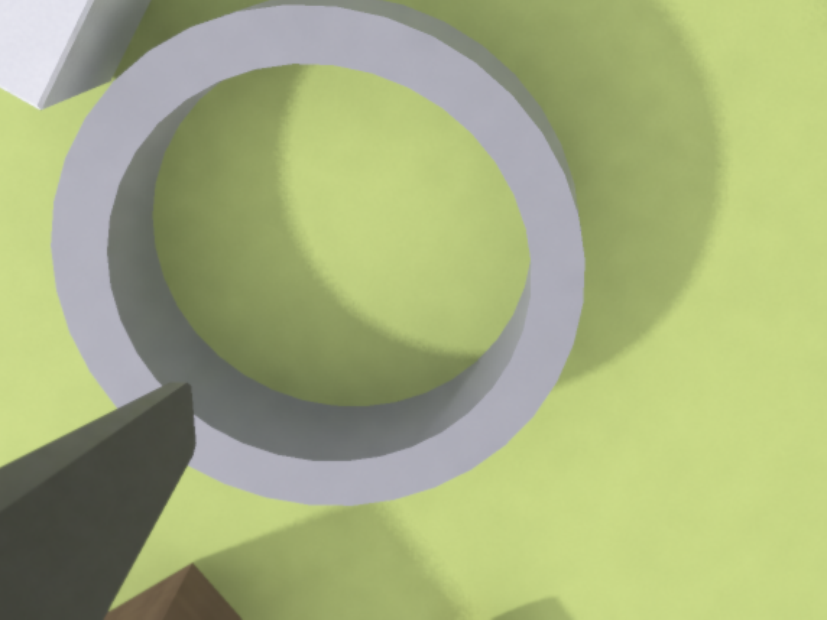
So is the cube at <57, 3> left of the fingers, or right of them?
Left
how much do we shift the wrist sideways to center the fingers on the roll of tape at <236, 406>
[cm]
6.4 centimetres to the left
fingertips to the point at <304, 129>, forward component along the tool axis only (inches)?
About 3.3 inches
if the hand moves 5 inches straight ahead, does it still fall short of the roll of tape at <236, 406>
Nope
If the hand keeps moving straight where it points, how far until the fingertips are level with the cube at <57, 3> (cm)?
About 5.0 centimetres
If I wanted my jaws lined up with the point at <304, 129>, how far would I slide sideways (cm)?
4.9 centimetres to the left
